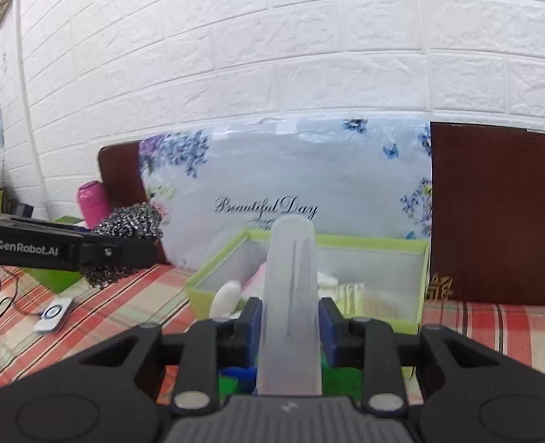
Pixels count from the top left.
How long would a straight line from the spot at pixel (141, 307) to the spot at pixel (498, 342) be (inches)?
Answer:
21.0
Please tell me the depth of the spot at pixel (17, 236) as seen from the camera. I need it in inches.
Answer:
4.5
Which is closer to where the photo was taken from, the spot at pixel (399, 140) or the spot at pixel (141, 307)?
Answer:
spot at pixel (399, 140)
I want to know how far the spot at pixel (387, 7) is from the camera. I need it in inches.
Answer:
12.7
For this photo, is the spot at pixel (322, 238) or the spot at pixel (442, 106) closer to the camera?
Answer:
spot at pixel (442, 106)
